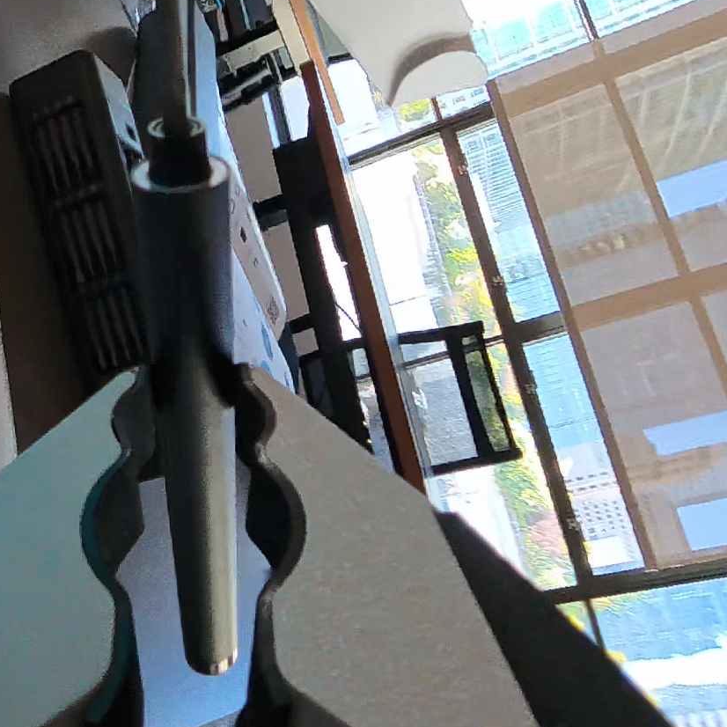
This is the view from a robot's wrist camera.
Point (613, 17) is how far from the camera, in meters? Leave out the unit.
4.081
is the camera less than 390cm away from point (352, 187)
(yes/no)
yes
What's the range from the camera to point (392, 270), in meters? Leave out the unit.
3.923
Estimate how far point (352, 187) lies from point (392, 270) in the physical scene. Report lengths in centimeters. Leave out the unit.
233.2
